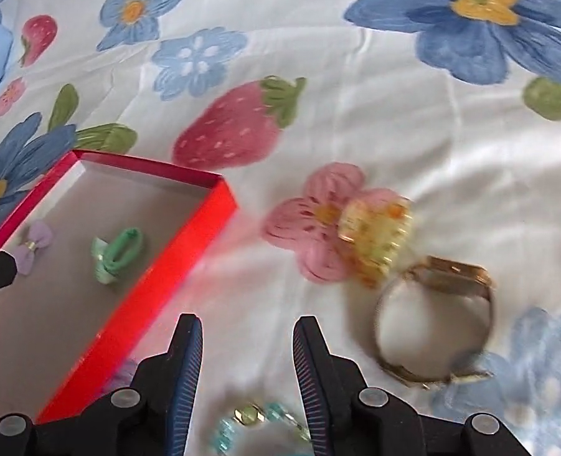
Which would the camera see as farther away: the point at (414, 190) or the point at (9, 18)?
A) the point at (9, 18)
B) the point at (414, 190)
A) the point at (9, 18)
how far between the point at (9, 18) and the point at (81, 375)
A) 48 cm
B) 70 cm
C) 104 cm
B) 70 cm
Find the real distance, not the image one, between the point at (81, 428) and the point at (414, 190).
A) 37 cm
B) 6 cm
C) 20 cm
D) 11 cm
C) 20 cm
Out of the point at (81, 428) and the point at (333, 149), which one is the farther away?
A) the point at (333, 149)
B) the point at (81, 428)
A) the point at (333, 149)
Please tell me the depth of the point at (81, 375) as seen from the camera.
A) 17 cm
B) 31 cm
A) 17 cm
